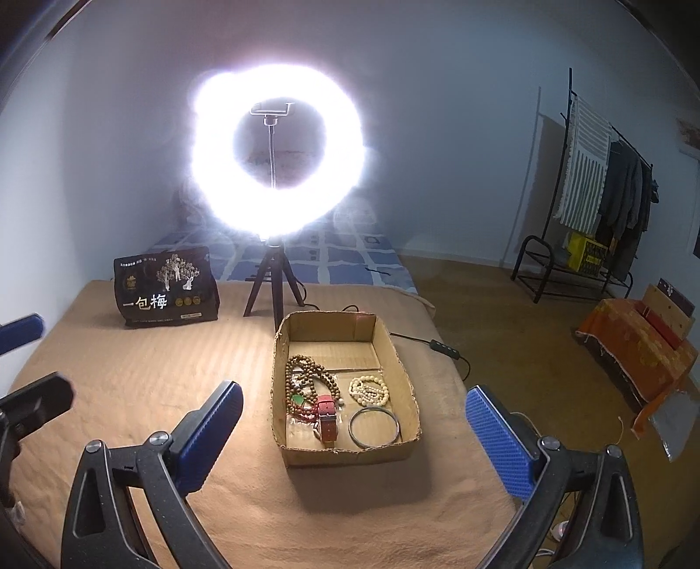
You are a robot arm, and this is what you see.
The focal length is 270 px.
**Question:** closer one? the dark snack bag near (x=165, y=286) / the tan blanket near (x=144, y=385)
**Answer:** tan blanket

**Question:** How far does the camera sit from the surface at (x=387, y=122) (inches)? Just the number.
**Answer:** 53.9

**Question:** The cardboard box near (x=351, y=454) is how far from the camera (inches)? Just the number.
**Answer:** 10.3

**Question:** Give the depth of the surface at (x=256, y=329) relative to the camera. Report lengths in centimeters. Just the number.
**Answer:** 50.7

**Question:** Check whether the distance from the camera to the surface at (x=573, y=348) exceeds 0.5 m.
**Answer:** yes

